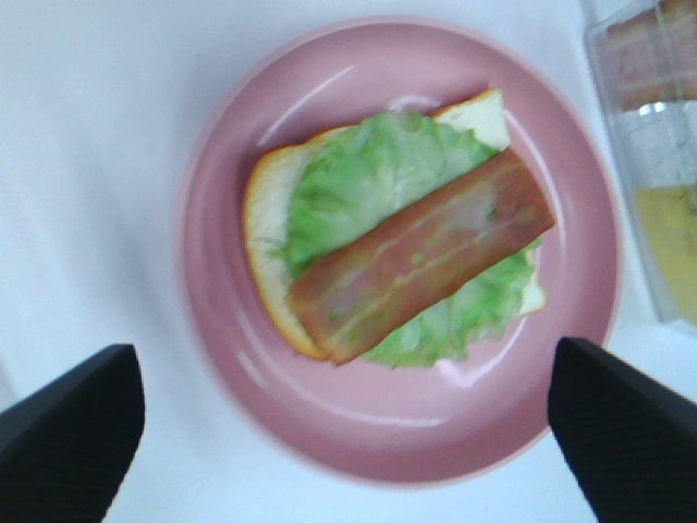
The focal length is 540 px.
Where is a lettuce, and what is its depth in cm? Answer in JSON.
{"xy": [388, 160], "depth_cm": 22.5}
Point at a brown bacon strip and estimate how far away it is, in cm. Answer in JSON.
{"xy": [364, 289], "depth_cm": 21.8}
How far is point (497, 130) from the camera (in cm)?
25.0
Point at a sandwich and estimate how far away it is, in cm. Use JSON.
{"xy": [395, 226], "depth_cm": 22.3}
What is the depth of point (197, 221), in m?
0.216
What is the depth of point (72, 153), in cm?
22.1
